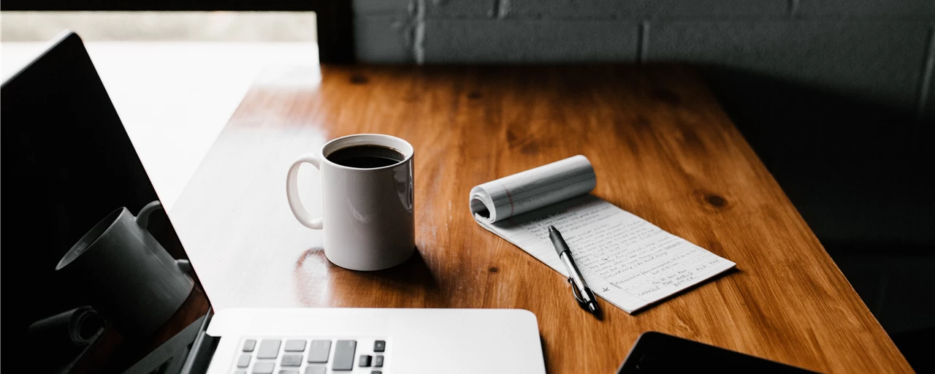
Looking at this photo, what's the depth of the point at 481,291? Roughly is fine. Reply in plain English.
Depth: 31 inches.
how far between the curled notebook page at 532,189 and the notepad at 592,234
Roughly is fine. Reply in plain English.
Roughly 3 inches in a straight line.
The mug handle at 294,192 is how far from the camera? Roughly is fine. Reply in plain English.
Roughly 32 inches from the viewpoint.
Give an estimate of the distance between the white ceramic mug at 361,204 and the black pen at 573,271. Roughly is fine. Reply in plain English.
They're about 7 inches apart.
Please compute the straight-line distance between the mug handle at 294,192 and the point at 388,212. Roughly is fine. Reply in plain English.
Just about 3 inches.
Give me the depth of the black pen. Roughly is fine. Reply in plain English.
Roughly 31 inches from the viewpoint.
